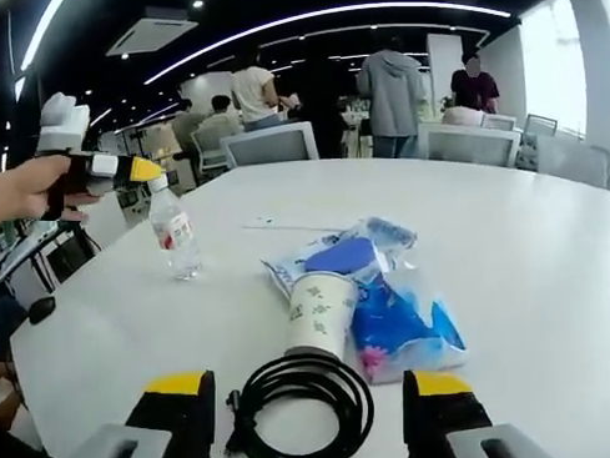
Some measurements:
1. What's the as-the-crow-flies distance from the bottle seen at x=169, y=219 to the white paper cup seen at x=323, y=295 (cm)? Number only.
27
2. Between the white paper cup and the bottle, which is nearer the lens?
white paper cup
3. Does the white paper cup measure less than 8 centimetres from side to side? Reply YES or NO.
YES
